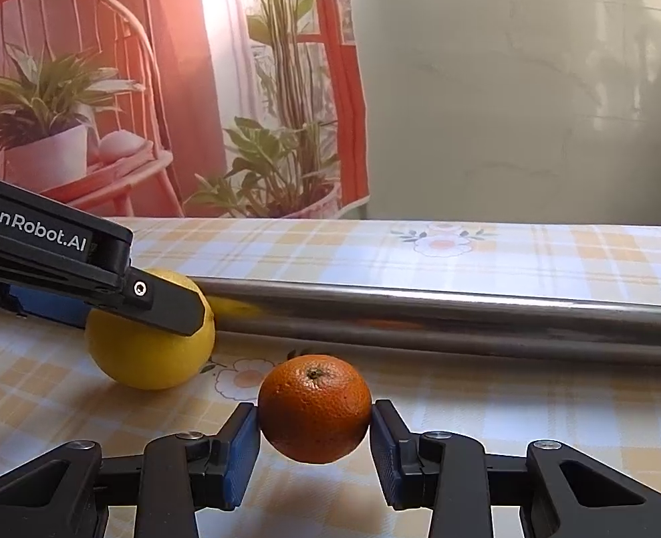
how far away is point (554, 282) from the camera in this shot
10.7 inches

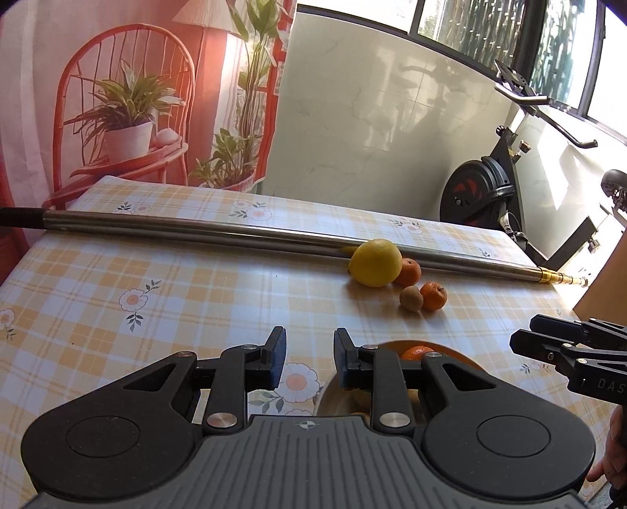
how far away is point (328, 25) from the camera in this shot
38.7 inches

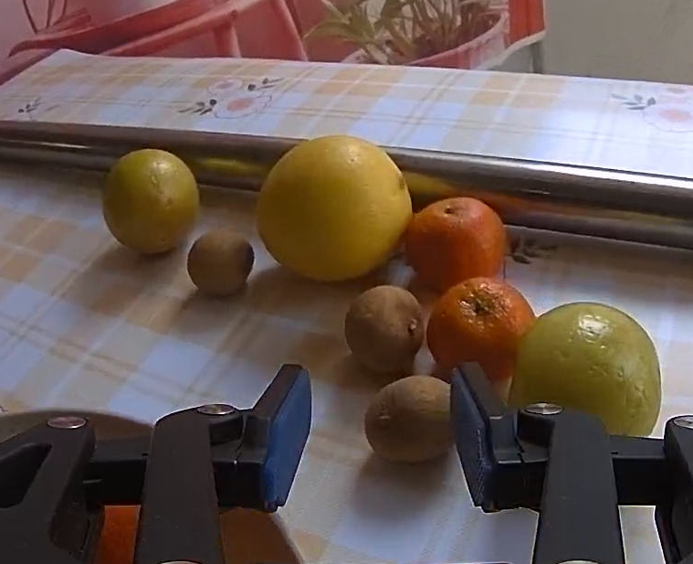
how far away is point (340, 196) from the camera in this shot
9.7 inches

